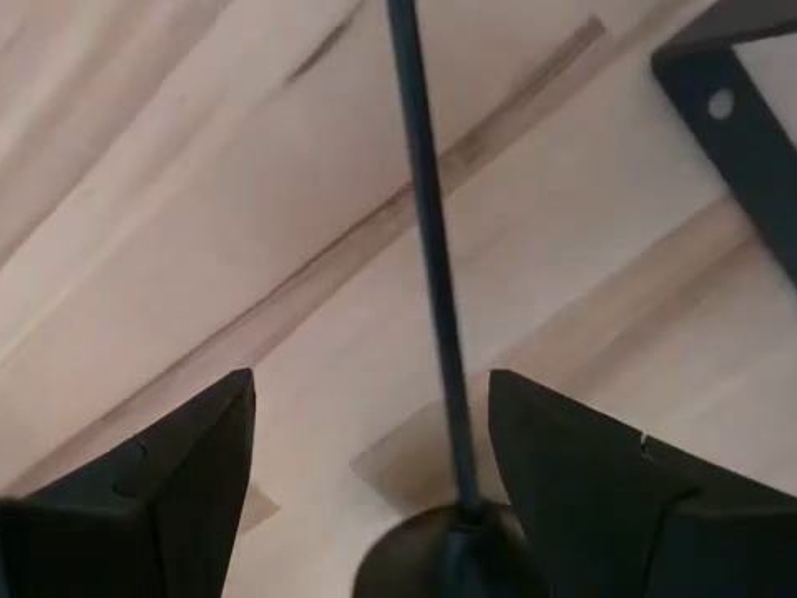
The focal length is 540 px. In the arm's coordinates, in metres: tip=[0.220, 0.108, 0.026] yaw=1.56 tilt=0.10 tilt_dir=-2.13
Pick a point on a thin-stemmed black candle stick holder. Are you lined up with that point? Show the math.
Thin-stemmed black candle stick holder: pixel (439, 284)
Going straight down, the gripper lands at: (376, 331)
Gap right in the image ≈ 0.016 m
Gap up in the image ≈ 0.013 m
Image right, in the arm's axes = (cos(yaw), sin(yaw)) = (cos(1.56), sin(1.56)) = (0.011, 1.000)
Image up, in the arm's axes = (-sin(yaw), cos(yaw)) = (-1.000, 0.011)
Move = gap right × image right + gap up × image up = 0.016 × (0.011, 1.000) + 0.013 × (-1.000, 0.011) = (-0.013, 0.016) m
Goal = tip + move = (0.220, 0.108) + (-0.013, 0.016) = (0.207, 0.124) m
Distance to move = √((-0.013)² + 0.016²) = 0.021 m
Lined up (within 0.02 m)? 0.021 ≥ 0.02, so no
